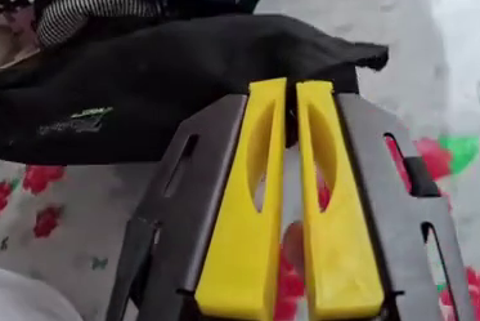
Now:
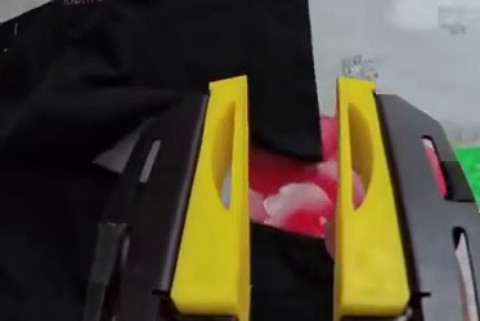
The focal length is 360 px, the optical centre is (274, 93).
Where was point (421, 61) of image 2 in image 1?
[426, 98]
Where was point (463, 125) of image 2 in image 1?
[454, 129]
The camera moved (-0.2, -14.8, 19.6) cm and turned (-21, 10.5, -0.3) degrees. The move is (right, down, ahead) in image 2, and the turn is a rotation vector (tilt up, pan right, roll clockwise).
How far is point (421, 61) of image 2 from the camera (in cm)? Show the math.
Same point in image 1: (426, 98)
Lens distortion: too large to triangulate
Estimated depth ≈ 30.2 cm
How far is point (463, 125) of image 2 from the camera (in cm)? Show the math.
Same point in image 1: (454, 129)
Lens distortion: too large to triangulate
Estimated depth ≈ 27.3 cm
